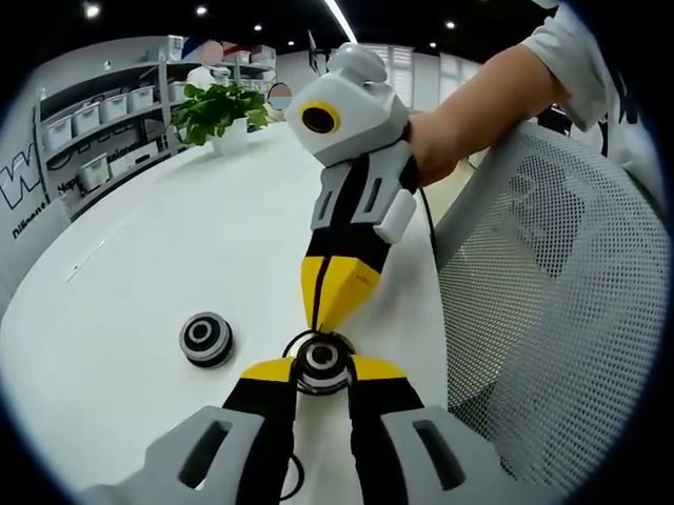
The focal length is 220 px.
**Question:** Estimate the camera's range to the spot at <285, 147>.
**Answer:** 0.665 metres

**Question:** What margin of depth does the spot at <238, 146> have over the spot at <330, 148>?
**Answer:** 0.541 metres

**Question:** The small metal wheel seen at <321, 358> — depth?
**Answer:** 0.124 metres

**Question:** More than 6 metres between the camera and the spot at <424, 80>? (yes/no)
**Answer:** no

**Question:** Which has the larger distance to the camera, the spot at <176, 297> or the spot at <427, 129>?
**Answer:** the spot at <176, 297>

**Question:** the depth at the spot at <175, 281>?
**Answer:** 0.200 metres

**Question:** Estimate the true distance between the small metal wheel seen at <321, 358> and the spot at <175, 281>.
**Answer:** 0.184 metres

